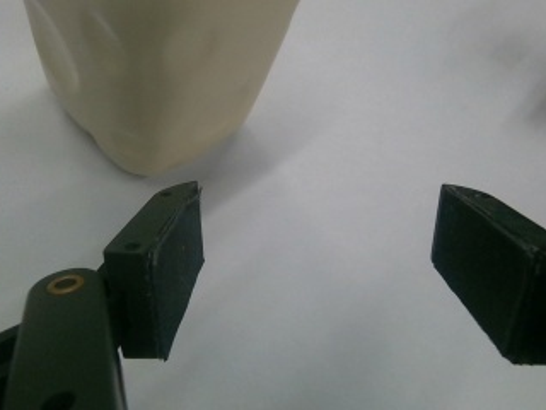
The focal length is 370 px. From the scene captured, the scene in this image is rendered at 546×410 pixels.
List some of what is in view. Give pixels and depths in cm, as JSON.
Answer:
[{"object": "cup", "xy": [162, 77], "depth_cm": 11.8}]

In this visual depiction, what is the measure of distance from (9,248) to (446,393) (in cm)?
21.7

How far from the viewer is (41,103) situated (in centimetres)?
18.6

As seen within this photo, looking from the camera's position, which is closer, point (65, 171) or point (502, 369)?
point (65, 171)

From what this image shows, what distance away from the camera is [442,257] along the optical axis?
102 mm

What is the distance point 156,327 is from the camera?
0.243 ft

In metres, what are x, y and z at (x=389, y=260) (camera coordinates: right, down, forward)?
(0.068, 0.032, 0.213)

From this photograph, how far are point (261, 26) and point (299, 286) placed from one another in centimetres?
12.0

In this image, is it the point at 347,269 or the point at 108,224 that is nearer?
the point at 108,224

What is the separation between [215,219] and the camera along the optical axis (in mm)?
189

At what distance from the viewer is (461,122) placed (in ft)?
0.962

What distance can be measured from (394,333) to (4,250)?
0.186 meters

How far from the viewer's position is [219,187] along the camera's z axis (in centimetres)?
19.7

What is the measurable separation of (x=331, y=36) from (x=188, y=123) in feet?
0.595

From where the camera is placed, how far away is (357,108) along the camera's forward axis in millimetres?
259

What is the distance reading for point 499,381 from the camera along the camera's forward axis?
202mm

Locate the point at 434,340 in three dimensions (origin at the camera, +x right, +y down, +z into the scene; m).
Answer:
(0.088, 0.074, 0.200)

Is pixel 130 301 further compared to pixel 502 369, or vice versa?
pixel 502 369
